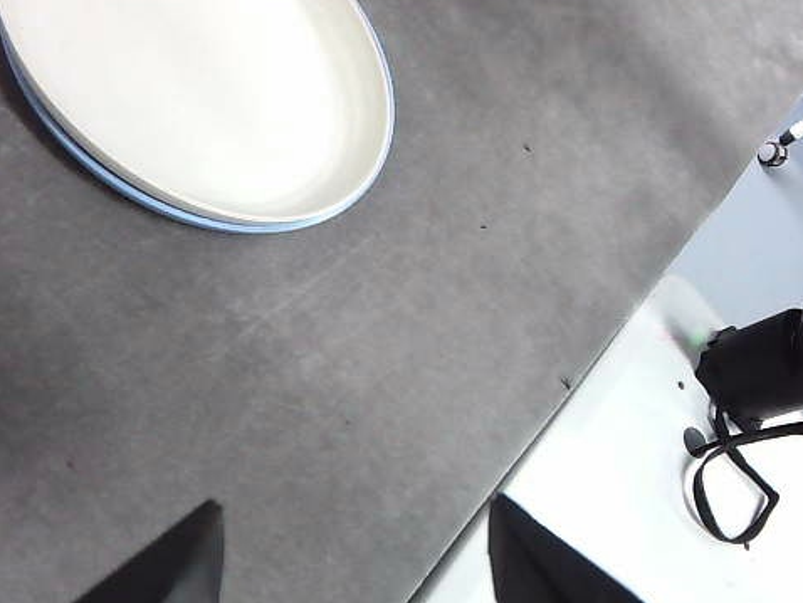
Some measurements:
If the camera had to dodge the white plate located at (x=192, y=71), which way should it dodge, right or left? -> right
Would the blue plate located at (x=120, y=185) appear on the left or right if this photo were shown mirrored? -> right
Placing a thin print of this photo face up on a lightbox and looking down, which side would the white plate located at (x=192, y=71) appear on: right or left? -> left
